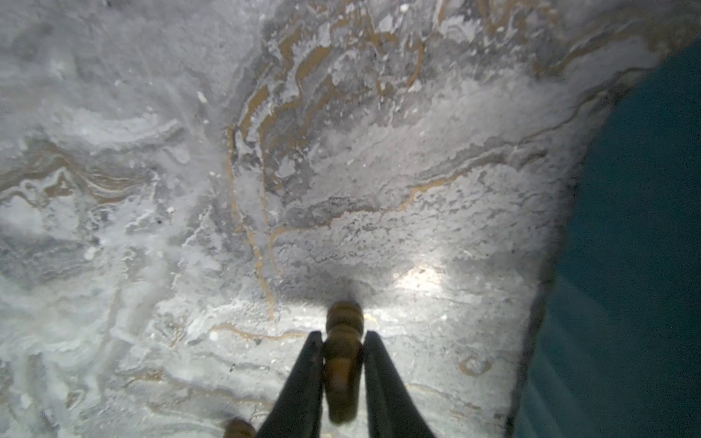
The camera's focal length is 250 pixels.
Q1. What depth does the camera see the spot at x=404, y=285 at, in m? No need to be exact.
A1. About 0.10m from the camera.

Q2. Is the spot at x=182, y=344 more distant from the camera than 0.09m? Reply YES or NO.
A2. YES

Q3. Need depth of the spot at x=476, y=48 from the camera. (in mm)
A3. 79mm, roughly.

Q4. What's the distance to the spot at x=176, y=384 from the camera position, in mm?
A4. About 126mm from the camera.

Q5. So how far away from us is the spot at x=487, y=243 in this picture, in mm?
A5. 97mm or so.

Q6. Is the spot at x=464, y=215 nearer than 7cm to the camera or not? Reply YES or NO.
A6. NO

